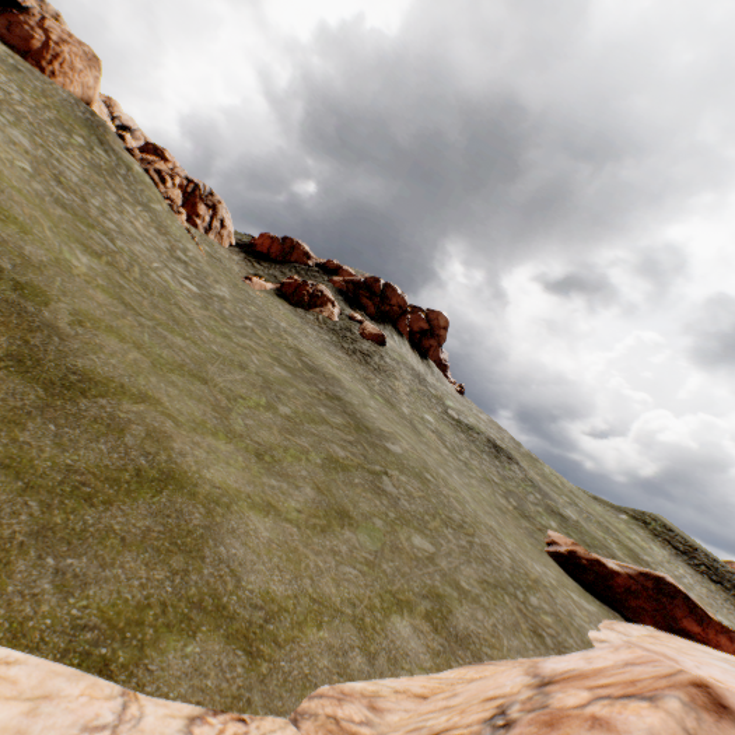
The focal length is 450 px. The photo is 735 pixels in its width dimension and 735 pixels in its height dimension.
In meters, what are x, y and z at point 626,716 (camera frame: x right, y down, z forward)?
(2.90, 3.89, 5.05)

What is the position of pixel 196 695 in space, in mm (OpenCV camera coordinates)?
(-2490, 4788, 6785)

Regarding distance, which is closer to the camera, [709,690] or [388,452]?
[709,690]

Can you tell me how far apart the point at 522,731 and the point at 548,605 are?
13.9m

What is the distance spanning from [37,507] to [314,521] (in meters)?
7.04

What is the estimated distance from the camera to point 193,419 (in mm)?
13483

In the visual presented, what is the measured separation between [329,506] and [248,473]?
299cm

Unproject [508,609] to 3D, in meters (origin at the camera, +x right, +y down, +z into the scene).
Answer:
(4.84, 8.24, 15.40)

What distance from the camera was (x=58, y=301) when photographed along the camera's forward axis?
13.0 metres

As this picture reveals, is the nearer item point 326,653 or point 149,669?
point 149,669

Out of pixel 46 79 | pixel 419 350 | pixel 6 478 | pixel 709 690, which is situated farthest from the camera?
pixel 419 350

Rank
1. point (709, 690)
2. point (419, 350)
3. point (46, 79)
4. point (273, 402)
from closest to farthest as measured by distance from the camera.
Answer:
1. point (709, 690)
2. point (273, 402)
3. point (46, 79)
4. point (419, 350)

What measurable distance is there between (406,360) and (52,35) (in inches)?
1671

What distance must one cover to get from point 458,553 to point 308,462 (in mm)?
6531

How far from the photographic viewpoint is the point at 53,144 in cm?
2533

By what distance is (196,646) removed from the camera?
293 inches

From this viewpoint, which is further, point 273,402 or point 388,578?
point 273,402

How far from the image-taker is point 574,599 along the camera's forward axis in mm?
21739

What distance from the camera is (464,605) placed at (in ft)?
45.2

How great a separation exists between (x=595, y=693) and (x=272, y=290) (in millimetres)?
41443

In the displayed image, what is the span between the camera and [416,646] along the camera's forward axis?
1100cm

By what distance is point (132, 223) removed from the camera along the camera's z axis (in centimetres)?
2654

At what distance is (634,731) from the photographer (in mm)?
4762
